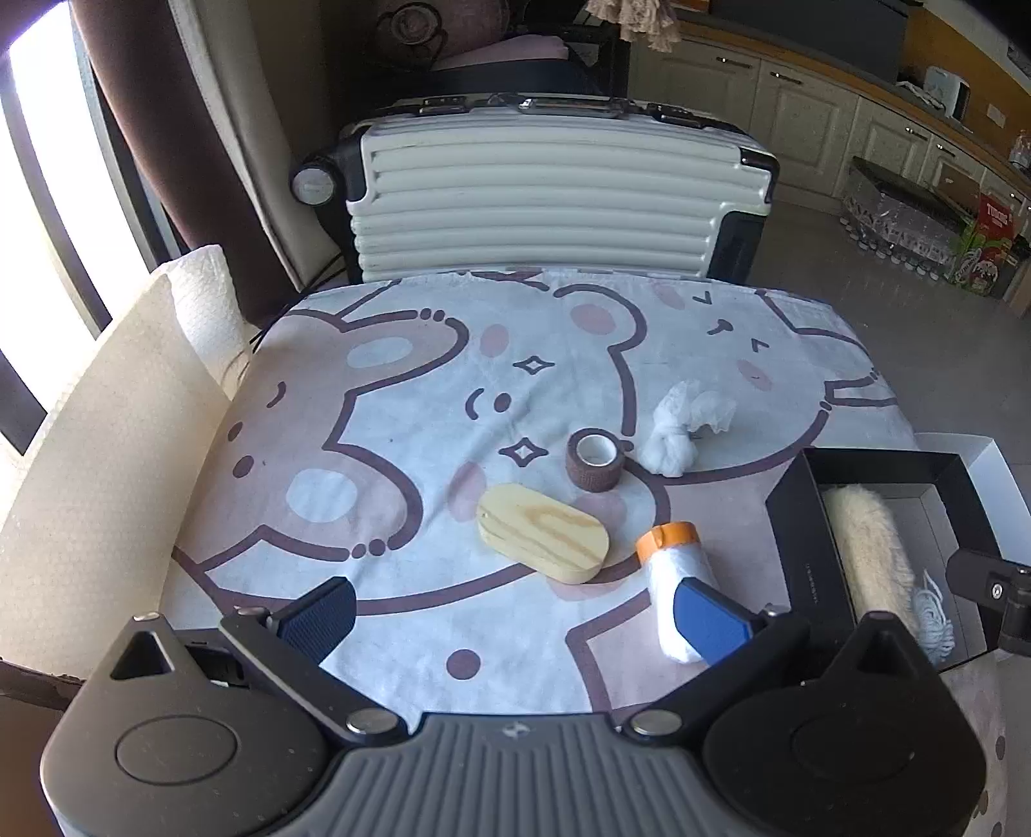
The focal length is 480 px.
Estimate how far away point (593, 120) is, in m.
0.41
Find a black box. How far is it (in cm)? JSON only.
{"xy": [928, 489], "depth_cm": 33.7}
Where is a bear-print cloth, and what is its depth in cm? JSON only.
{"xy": [381, 405], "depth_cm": 41.8}
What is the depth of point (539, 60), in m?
0.48
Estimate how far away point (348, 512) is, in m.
0.35
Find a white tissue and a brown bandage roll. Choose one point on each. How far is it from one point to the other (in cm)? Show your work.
White tissue: pixel (685, 408), depth ≈ 35.0 cm
Brown bandage roll: pixel (596, 457), depth ≈ 36.8 cm
Difference in the image plane ≈ 7.7 cm
Depth difference = 36.8 - 35.0 = 1.8 cm
Distance = sqrt(difference in the image plane^2 + depth difference^2) = sqrt(7.7^2 + 1.8^2) = 7.9 cm
